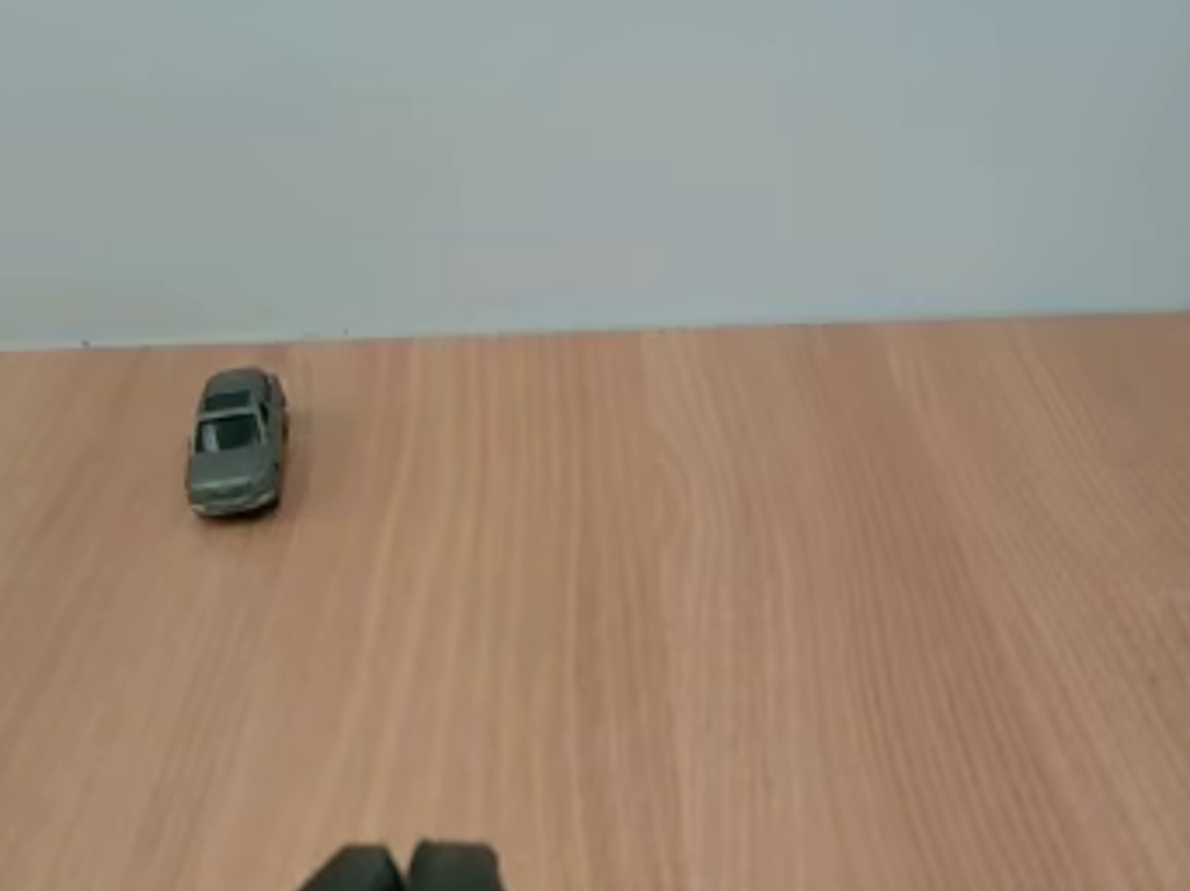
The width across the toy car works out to 0.03 metres.
